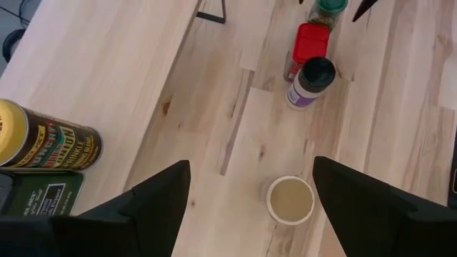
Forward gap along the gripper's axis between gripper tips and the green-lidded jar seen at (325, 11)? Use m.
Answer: Looks like 0.273 m.
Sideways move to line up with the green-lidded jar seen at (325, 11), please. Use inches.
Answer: 5.0 in to the right or so.
